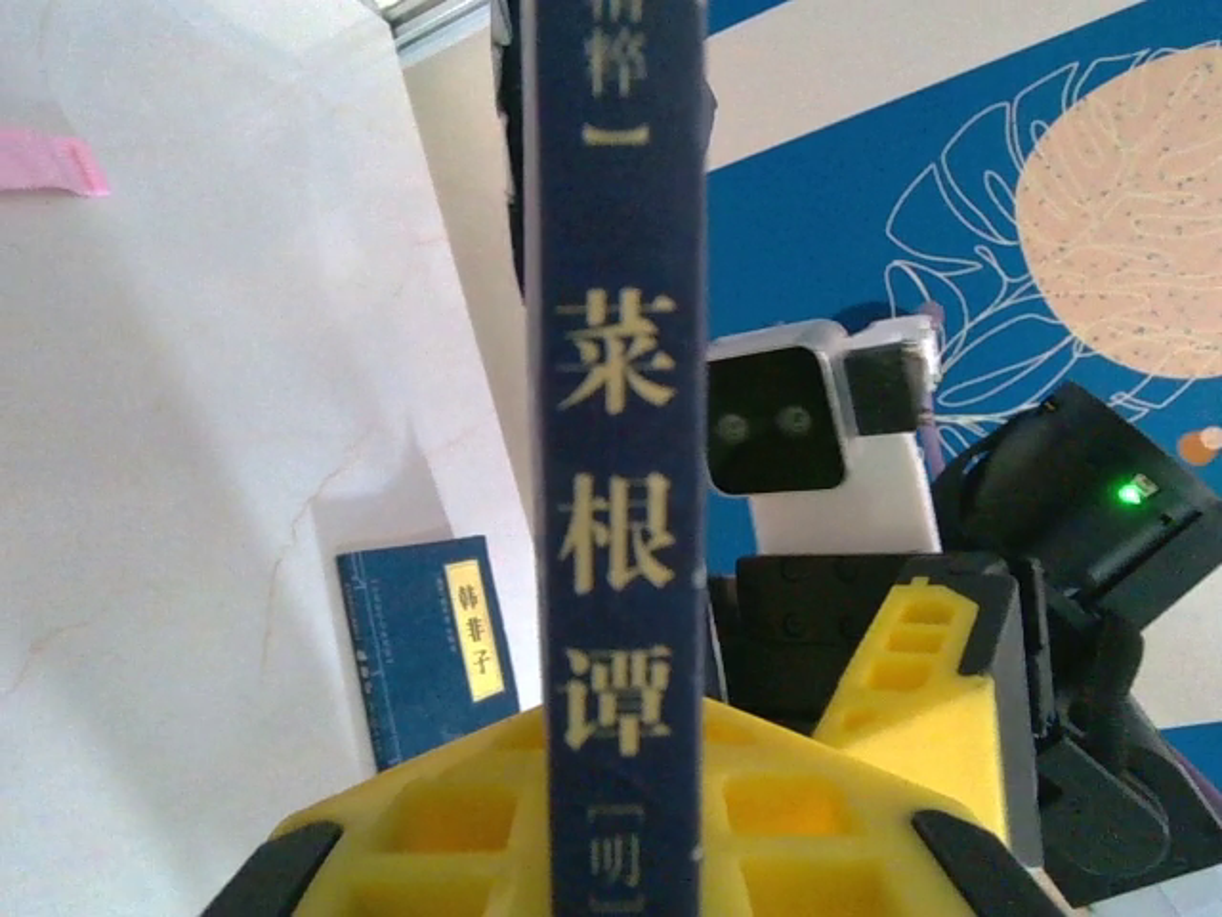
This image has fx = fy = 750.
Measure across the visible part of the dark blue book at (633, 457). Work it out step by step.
Physical size ≈ 1.1 cm
Opposite edges: (538, 459), (701, 457)
Size in pixels = sqrt((701 - 538)^2 + (459 - 457)^2) = 163 px
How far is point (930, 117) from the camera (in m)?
0.600
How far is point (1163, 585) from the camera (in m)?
0.234
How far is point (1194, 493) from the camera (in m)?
0.217
